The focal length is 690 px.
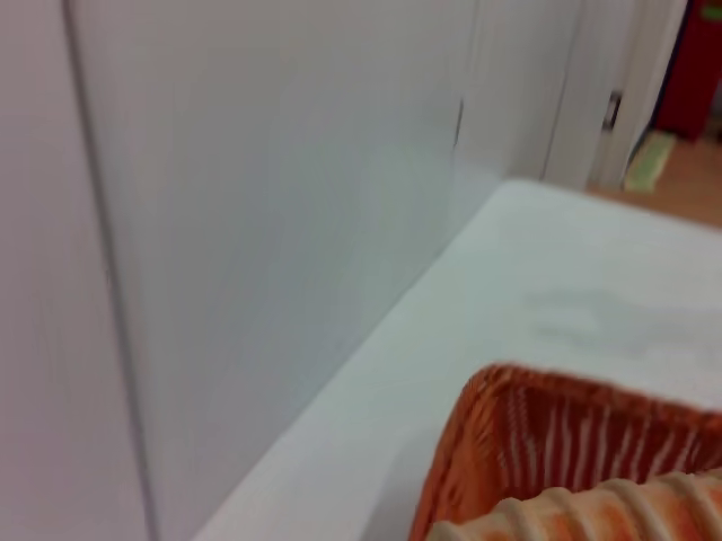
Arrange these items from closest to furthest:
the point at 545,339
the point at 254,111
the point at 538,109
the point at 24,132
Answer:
the point at 24,132 → the point at 254,111 → the point at 545,339 → the point at 538,109

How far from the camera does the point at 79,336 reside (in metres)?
0.29

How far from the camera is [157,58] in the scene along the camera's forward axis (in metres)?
0.27

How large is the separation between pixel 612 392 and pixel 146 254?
267 millimetres

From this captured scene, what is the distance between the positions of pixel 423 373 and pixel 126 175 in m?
0.33

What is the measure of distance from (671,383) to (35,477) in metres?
0.46

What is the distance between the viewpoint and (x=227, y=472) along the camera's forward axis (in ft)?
1.44

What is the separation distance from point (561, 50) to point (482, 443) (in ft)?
1.80

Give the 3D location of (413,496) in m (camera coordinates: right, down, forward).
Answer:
(0.039, 0.147, 0.453)

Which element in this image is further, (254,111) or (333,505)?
(333,505)

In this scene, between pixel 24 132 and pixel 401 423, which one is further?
pixel 401 423

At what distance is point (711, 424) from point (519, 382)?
0.10m

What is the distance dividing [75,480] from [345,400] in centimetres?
23.6

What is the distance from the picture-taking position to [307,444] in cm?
48.3

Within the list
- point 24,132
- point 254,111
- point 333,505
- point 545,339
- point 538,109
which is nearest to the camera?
point 24,132

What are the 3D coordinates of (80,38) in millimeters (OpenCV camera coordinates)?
(-94, -81, 240)

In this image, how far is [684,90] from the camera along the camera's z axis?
2150mm

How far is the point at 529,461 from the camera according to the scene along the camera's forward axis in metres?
0.43

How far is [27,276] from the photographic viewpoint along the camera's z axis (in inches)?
10.01

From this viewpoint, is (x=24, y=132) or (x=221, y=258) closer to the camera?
(x=24, y=132)

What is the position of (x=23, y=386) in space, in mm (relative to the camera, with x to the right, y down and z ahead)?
(-128, 44, 270)

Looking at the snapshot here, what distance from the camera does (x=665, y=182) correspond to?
1972 mm

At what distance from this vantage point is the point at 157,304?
322 mm
